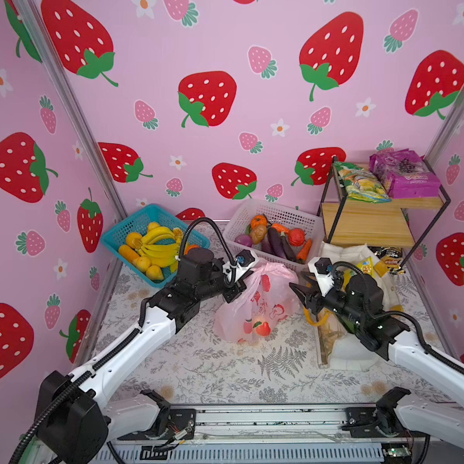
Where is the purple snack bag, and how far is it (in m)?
(404, 173), 0.801 m
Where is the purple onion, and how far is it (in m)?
(245, 239), 1.116 m
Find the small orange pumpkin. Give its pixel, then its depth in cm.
(258, 219), 117.7 cm
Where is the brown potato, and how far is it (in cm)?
(258, 232), 111.5 cm
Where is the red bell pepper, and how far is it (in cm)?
(297, 236), 109.2 cm
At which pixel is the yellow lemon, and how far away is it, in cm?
(152, 272), 103.1 cm
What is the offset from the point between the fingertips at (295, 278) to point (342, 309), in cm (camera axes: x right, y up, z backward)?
9.5, -6.1, 10.1
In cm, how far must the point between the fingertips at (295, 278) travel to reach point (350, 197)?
27.3
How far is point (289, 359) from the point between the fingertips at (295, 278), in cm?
27.5
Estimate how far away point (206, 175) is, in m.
1.111
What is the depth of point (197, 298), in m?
0.596
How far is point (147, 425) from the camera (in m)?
0.625
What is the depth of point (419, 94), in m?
0.873
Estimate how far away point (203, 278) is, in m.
0.604
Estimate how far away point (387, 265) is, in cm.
98.5
